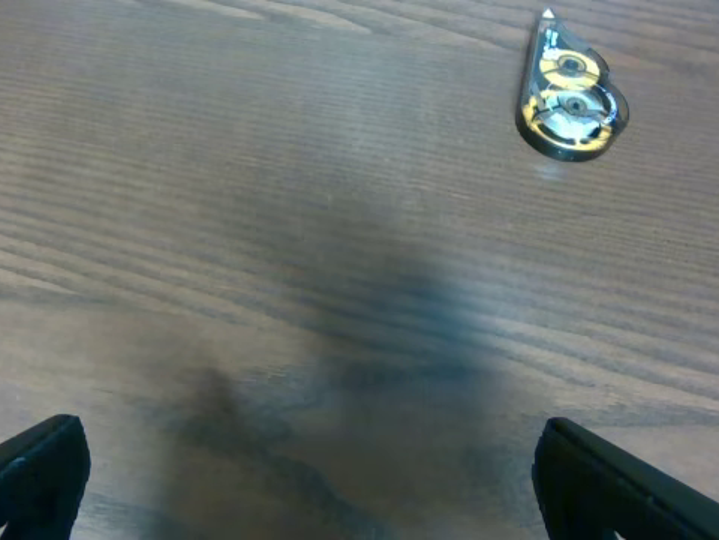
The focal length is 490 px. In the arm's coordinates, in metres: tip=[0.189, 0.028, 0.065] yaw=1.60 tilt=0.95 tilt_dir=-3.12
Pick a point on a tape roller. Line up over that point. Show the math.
Tape roller: at (571, 107)
Spot straight below the gripper: (303, 480)
Offset right in the image ≈ 0.124 m
Offset up in the image ≈ 0.158 m
Image right, in the arm's axes = (cos(yaw), sin(yaw)) = (cos(1.60), sin(1.60)) = (-0.029, 1.000)
Image up, in the arm's axes = (-sin(yaw), cos(yaw)) = (-1.000, -0.029)
Move = offset right × image right + offset up × image up = 0.124 × (-0.029, 1.000) + 0.158 × (-1.000, -0.029) = (-0.162, 0.119) m
Goal = tip + move = (0.189, 0.028) + (-0.162, 0.119) = (0.027, 0.147) m
Distance to move = √((-0.162)² + 0.119²) = 0.201 m
Lined up to begin with (within 0.02 m)? 0.201 ≥ 0.02, so no
